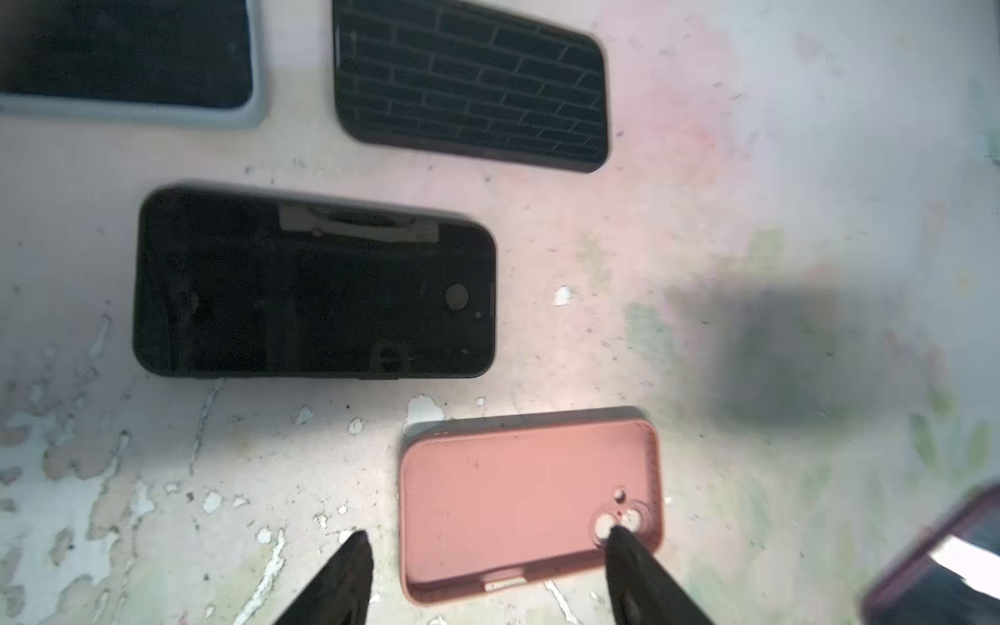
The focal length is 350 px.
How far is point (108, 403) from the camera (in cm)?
14.4
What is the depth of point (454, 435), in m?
0.179
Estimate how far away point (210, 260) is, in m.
0.148
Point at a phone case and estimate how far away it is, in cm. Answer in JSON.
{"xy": [515, 500], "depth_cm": 19.1}
